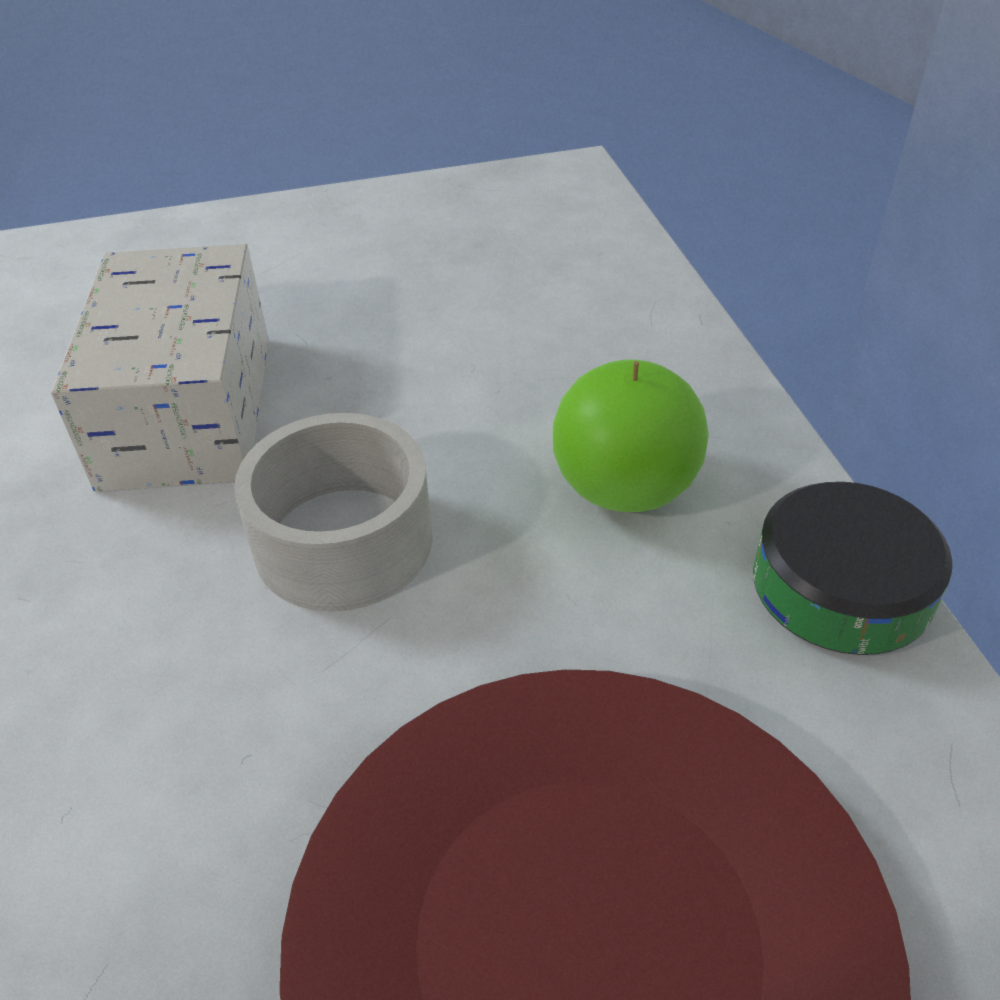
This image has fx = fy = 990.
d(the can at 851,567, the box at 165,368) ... 35cm
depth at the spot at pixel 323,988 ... 34cm
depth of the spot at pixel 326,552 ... 45cm
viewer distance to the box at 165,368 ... 50cm
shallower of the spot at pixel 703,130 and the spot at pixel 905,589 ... the spot at pixel 905,589
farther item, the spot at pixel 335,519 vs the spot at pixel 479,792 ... the spot at pixel 335,519
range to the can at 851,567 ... 45cm
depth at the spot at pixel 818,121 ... 288cm
